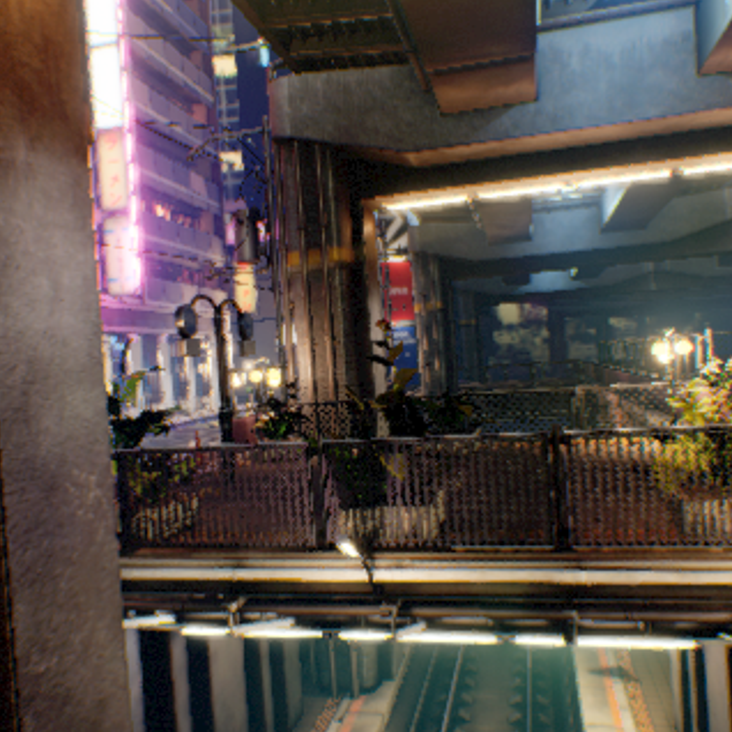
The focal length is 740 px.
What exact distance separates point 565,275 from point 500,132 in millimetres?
48252

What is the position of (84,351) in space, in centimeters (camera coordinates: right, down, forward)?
(-256, -13, 654)

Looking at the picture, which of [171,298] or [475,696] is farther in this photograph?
[171,298]

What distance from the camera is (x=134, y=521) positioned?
8.48 meters

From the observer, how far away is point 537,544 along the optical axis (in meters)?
7.54

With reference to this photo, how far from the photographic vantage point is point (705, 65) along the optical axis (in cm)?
1563

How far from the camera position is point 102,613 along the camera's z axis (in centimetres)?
654

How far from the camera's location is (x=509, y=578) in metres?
7.62

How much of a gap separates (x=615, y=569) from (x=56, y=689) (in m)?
5.27

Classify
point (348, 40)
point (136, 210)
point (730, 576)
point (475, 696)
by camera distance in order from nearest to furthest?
point (730, 576) → point (348, 40) → point (475, 696) → point (136, 210)

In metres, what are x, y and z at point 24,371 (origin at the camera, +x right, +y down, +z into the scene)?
(-2.73, 0.05, 5.72)

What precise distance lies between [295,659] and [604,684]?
760 cm

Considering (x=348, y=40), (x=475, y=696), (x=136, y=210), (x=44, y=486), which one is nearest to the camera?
(x=44, y=486)

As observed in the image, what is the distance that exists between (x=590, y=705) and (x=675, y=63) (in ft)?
47.3

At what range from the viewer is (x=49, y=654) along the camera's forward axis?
228 inches

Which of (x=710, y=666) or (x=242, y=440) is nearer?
(x=710, y=666)

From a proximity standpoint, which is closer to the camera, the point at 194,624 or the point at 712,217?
the point at 194,624

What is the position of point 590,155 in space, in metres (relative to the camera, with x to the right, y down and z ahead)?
(5.29, -4.98, 17.88)

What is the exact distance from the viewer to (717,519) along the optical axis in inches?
283

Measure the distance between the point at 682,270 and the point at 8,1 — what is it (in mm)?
62449

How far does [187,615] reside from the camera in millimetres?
10684

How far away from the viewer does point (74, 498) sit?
6254mm

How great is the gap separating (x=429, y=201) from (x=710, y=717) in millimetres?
13158
